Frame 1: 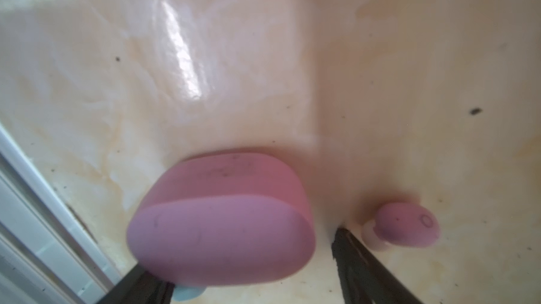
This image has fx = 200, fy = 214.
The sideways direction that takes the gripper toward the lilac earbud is right.
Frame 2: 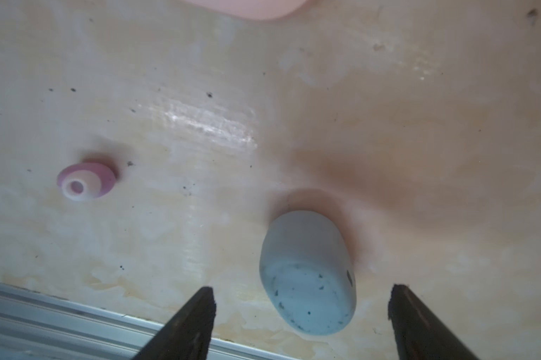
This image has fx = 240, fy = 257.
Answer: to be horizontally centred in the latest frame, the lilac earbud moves right.
